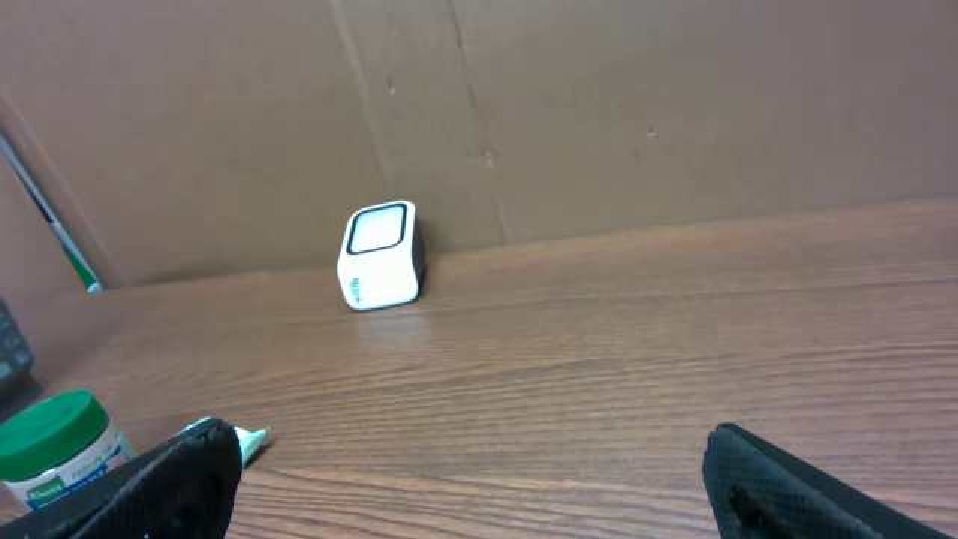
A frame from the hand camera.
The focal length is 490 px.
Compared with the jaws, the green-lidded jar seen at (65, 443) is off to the left.
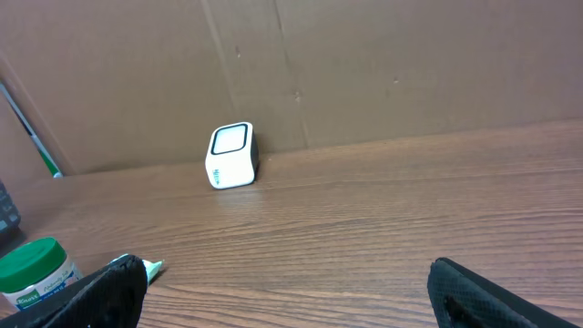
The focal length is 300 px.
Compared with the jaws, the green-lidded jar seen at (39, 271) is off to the left.
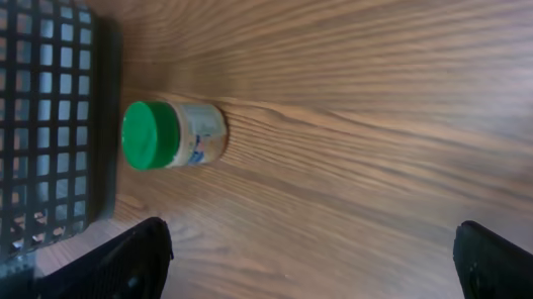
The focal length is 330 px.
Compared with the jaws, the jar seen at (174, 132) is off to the left.
